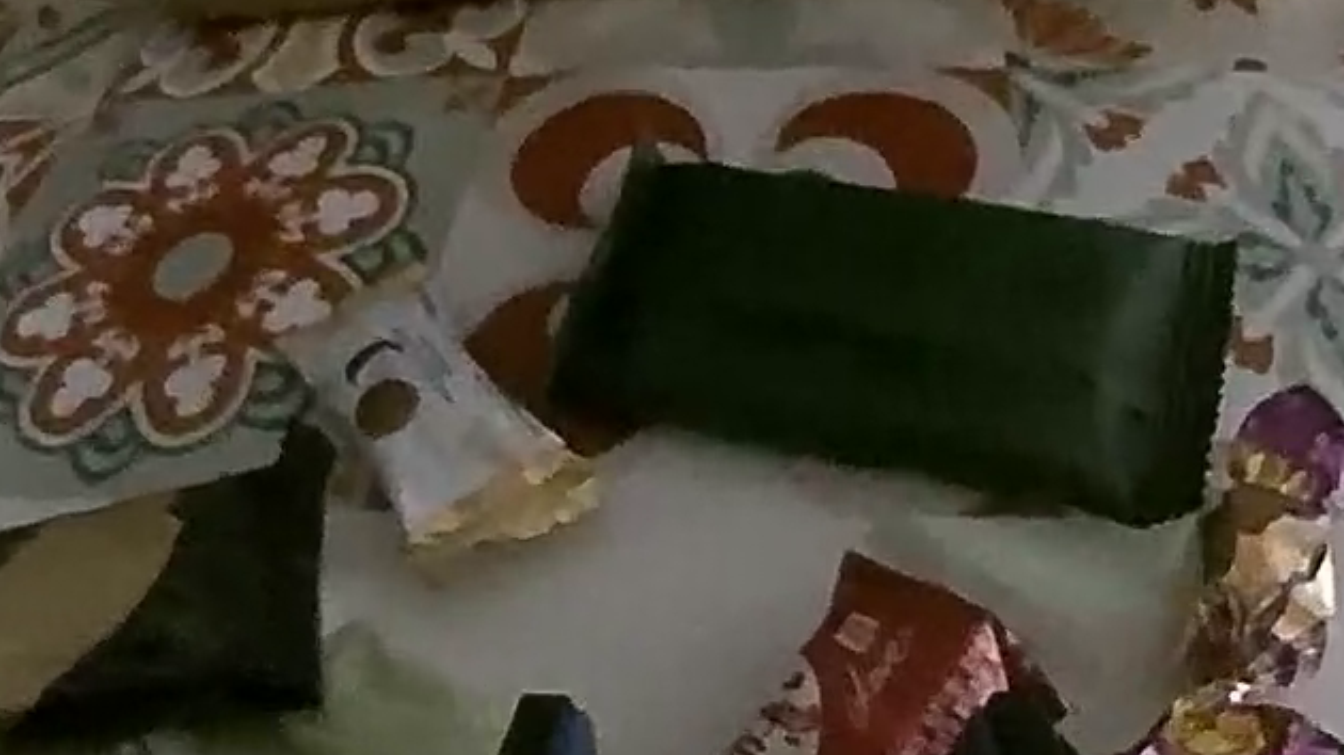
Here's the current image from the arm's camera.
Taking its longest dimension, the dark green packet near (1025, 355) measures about 0.088 m.
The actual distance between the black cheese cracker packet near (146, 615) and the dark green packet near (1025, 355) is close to 0.114 m.
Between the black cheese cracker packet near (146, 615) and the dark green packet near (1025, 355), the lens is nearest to the black cheese cracker packet.
